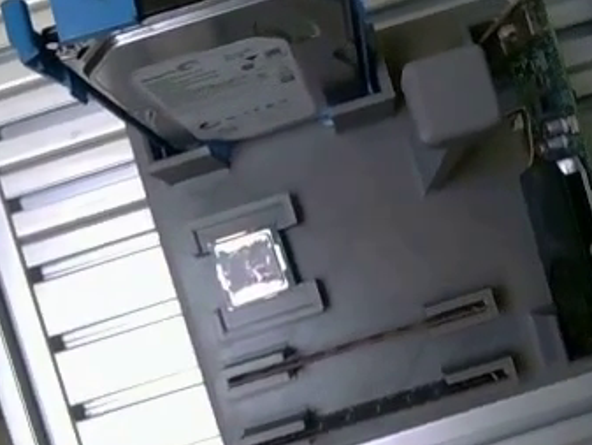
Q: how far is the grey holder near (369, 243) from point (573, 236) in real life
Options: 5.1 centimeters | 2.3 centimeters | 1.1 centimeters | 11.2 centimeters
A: 11.2 centimeters
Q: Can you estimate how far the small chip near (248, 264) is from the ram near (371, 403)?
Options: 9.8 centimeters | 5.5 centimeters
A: 9.8 centimeters
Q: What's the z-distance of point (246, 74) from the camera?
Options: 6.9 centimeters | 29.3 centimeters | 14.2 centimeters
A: 29.3 centimeters
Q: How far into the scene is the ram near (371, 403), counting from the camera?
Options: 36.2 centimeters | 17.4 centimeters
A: 36.2 centimeters
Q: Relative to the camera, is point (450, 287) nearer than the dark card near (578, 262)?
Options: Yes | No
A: No
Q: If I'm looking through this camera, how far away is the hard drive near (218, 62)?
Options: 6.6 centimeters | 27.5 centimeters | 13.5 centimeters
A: 27.5 centimeters
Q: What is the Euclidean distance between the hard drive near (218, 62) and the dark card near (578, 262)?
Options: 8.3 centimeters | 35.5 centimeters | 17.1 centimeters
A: 17.1 centimeters
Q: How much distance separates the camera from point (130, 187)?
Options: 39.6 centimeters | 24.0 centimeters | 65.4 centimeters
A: 39.6 centimeters
